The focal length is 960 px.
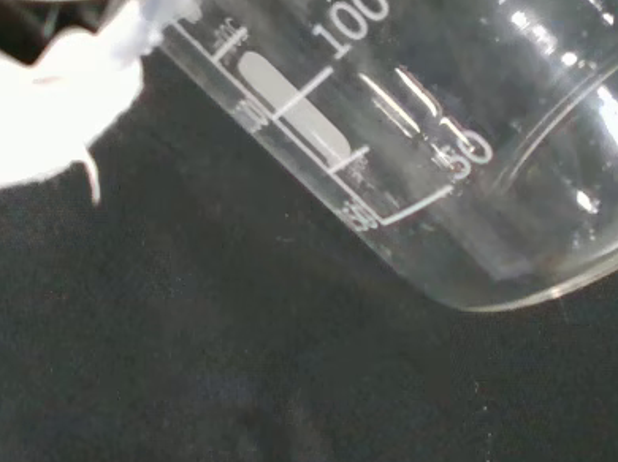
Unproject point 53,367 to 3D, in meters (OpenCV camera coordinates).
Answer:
(-0.067, 0.036, 0.249)

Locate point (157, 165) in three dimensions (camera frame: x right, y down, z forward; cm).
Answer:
(-4.0, -1.8, 25.7)

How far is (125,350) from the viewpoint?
10.02 inches

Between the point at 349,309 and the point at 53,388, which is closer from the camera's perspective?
the point at 53,388

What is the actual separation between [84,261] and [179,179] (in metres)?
0.03

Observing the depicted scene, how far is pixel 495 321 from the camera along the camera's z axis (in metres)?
0.28

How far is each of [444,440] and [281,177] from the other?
3.54 inches

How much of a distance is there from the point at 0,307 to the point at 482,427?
0.14 metres

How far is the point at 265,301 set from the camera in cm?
26.5

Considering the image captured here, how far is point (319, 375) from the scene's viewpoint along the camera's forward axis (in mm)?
270

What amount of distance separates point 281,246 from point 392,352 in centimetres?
4.5

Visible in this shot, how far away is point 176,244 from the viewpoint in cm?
25.9

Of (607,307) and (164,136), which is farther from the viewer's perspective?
(607,307)

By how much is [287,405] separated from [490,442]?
63 millimetres

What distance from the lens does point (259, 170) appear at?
26.5 cm

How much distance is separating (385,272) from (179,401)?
2.69 inches

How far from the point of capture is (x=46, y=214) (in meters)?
0.25

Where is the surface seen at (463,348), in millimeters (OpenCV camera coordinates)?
(45, 34, 282)

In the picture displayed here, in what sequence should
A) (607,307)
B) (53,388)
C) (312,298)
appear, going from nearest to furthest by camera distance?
(53,388) → (312,298) → (607,307)

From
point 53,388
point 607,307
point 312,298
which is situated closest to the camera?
point 53,388

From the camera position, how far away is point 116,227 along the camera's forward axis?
0.25 metres

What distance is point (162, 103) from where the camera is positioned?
0.26 meters
